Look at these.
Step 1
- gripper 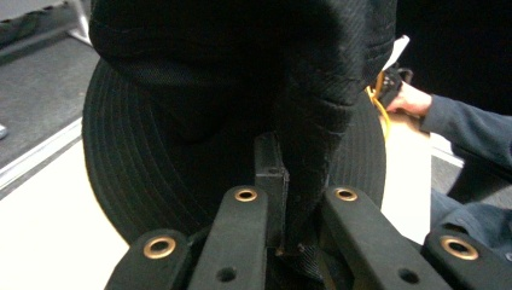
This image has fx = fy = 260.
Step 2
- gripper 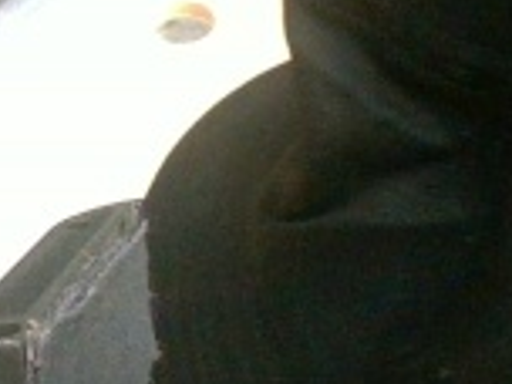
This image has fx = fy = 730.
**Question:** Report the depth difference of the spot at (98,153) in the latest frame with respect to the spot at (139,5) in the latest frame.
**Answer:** -8.5 centimetres

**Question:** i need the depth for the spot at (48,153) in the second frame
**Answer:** 43.9 centimetres

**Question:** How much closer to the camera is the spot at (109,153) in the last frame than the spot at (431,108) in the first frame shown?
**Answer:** 12.4 centimetres

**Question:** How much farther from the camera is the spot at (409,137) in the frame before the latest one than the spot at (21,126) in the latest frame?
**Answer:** 12.7 centimetres

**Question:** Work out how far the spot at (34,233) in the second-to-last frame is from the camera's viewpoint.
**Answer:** 35.5 centimetres

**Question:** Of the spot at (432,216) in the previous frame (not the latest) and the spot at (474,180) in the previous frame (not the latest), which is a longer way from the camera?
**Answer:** the spot at (474,180) in the previous frame (not the latest)

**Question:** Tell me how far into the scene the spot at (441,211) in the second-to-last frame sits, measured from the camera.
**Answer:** 50.0 centimetres

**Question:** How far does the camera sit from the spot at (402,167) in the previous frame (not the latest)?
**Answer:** 52.0 centimetres

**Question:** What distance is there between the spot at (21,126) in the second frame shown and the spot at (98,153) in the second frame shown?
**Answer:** 5.1 centimetres

